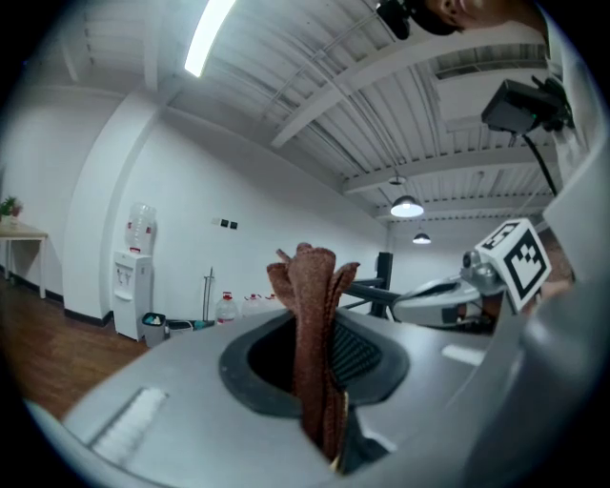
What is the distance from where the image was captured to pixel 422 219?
407.6 centimetres

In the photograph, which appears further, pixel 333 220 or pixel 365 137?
pixel 333 220

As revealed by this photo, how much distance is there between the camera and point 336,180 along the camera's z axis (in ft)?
9.426

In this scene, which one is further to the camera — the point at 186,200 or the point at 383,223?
the point at 383,223

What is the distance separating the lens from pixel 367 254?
12.254ft

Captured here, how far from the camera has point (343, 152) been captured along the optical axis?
7.025 feet

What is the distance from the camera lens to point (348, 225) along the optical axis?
3155mm

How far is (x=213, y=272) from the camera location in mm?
1478

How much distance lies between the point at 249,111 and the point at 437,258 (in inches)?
226.03

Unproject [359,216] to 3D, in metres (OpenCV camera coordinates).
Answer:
(1.345, -0.542, 3.496)

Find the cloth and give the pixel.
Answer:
(311, 315)

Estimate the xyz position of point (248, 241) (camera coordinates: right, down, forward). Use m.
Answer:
(-0.745, 0.043, 1.768)

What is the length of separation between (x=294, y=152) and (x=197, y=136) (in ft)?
4.765

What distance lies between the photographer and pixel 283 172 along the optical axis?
209.9 cm

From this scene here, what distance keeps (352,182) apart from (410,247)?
3252 mm

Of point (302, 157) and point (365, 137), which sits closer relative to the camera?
point (365, 137)

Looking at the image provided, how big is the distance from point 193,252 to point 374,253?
4186mm

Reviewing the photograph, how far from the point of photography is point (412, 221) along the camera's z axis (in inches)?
170.15
